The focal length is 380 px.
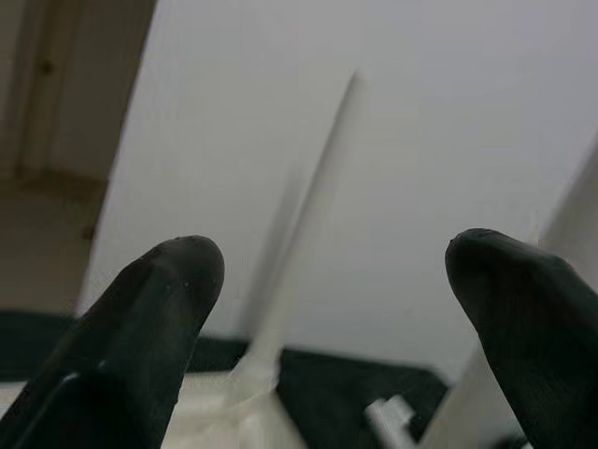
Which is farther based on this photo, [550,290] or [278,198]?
[278,198]

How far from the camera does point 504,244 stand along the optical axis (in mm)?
84

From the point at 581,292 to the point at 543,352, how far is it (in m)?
0.01

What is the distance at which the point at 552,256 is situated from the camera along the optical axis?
0.251 feet

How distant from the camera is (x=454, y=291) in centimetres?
10.1

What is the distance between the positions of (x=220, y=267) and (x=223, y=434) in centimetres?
34.9

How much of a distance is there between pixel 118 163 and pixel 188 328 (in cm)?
46.3

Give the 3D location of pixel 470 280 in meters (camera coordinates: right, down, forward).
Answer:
(0.040, 0.014, 0.091)

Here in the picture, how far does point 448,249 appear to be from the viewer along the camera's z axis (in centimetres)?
10.2

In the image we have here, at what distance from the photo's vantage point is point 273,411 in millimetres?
410

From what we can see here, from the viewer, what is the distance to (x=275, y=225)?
54.4 centimetres

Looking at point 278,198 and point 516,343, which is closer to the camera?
point 516,343

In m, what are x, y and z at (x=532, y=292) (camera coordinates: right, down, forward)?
(0.043, 0.013, 0.071)

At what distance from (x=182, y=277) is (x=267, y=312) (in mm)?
361

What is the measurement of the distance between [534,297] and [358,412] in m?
0.52

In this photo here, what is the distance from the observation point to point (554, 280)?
0.228 ft

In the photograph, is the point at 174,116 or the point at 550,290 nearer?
the point at 550,290

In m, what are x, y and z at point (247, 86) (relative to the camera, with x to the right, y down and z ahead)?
(-0.073, -0.177, 0.495)

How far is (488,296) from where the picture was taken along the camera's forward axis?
0.280 feet

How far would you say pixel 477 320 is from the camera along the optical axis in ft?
0.29
